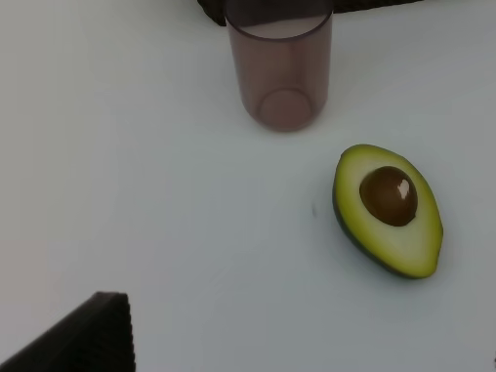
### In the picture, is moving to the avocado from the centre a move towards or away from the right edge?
towards

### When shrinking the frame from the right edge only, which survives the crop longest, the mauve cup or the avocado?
the mauve cup

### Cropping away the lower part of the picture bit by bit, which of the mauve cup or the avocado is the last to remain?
the mauve cup

